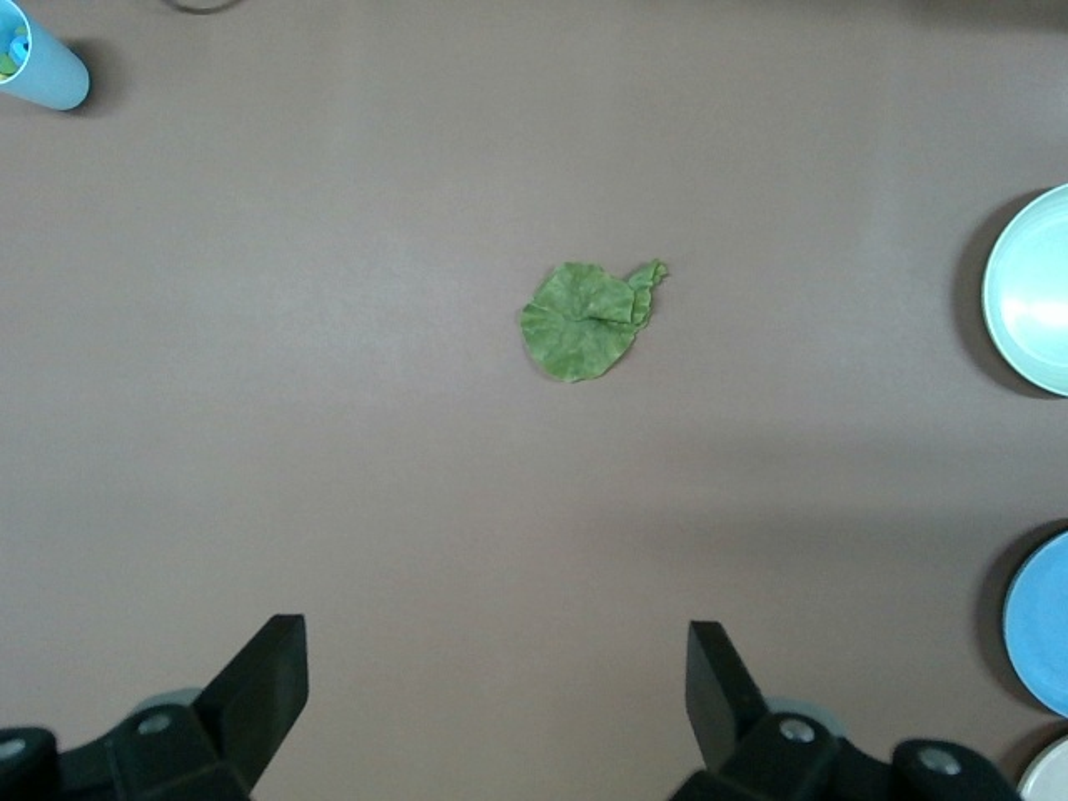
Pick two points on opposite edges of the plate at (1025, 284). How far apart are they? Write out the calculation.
True span ~ 15.5 cm
Opposite edges: (1025, 207), (1025, 377)
Apparent span = 377 - 207 = 170 px
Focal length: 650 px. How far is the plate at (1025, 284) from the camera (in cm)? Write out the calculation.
Distance = focal length * true span / apparent span = 650 * 15.5 / 170 = 59.3 cm
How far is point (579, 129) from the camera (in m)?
0.617
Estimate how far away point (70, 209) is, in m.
0.644
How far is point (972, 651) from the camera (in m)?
0.625
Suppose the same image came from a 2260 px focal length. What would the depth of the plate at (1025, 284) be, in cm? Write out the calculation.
Distance = focal length * true span / apparent span = 2260 * 15.5 / 170 = 206.1 cm
